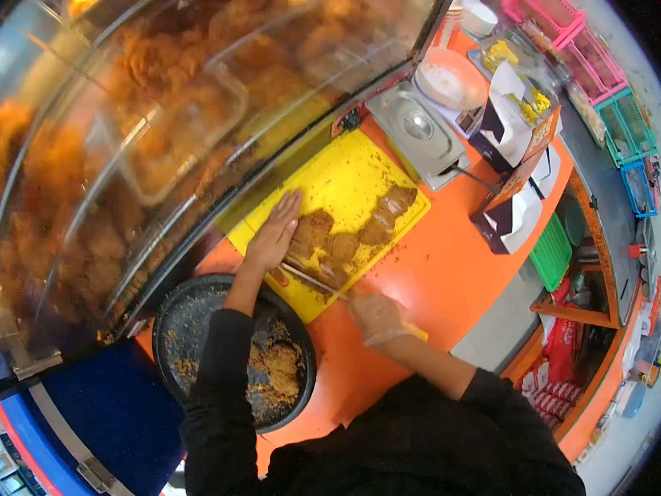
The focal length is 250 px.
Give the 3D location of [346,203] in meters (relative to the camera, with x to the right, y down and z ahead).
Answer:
(0.032, -0.085, 0.479)

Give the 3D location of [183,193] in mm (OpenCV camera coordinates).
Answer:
(-194, -74, 292)

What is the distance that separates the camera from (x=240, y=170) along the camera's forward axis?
35.6 centimetres

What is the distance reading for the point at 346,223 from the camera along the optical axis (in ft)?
1.57

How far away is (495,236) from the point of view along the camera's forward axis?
449 millimetres

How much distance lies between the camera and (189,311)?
45.0 cm

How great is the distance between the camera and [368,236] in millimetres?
456

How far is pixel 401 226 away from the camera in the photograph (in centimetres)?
48.1

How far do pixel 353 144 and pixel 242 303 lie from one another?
368 mm

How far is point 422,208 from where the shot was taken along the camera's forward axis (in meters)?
0.49

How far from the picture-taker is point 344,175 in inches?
18.99

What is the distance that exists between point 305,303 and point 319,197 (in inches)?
8.01

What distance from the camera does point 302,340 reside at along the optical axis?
444 mm

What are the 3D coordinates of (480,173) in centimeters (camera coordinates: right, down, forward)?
(34.1, -16.7, 48.1)
